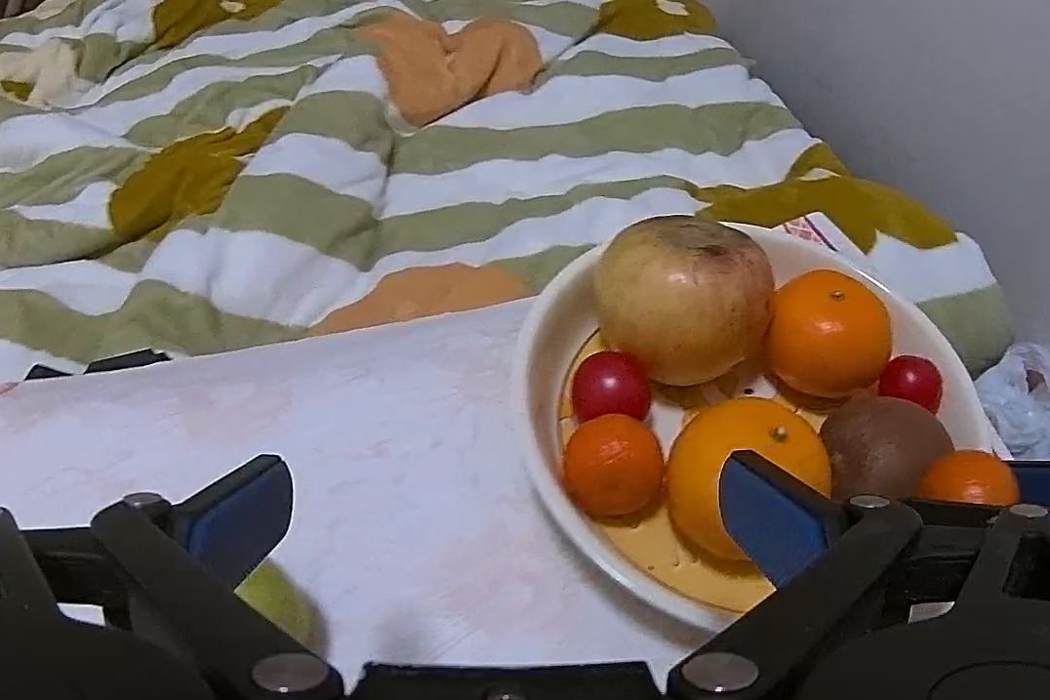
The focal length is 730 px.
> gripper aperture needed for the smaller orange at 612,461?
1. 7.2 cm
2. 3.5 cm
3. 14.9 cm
2.
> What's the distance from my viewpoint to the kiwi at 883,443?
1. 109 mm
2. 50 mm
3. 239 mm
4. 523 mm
3.
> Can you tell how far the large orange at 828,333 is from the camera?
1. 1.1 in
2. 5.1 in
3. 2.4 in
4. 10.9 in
4.
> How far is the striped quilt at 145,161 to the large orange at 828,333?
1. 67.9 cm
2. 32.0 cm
1.
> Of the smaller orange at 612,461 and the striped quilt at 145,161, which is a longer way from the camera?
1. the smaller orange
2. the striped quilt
2.
